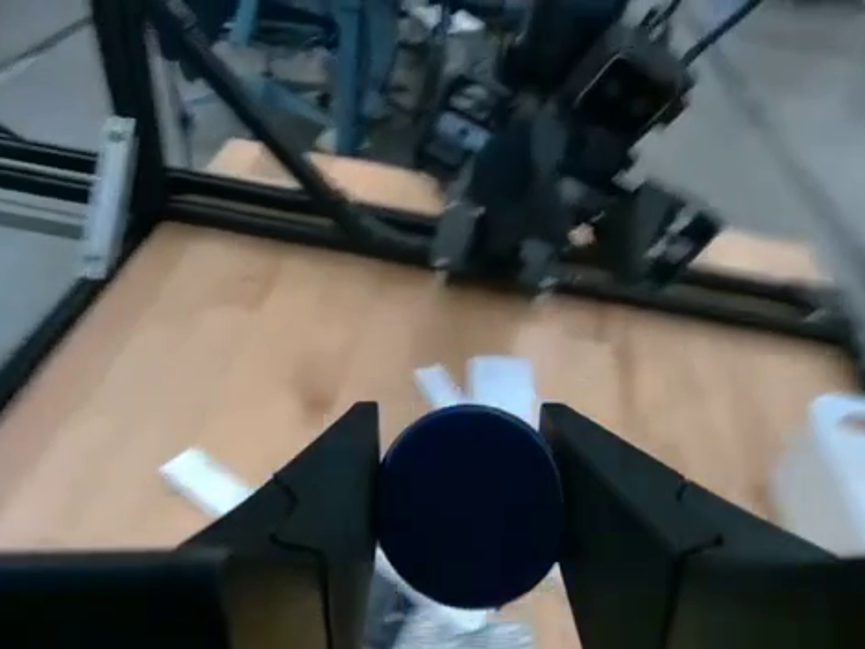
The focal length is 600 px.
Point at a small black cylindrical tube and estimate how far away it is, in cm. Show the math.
Location: (466, 507)
Edges: (469, 405), (469, 609)
Apparent size = 609 - 405 = 204 px
True size: about 2.9 cm
Distance = focal length * true size / apparent size = 600 * 2.9 / 204 = 8.5 cm
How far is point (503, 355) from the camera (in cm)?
54.4
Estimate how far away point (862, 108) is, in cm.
353.6
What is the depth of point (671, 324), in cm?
60.3
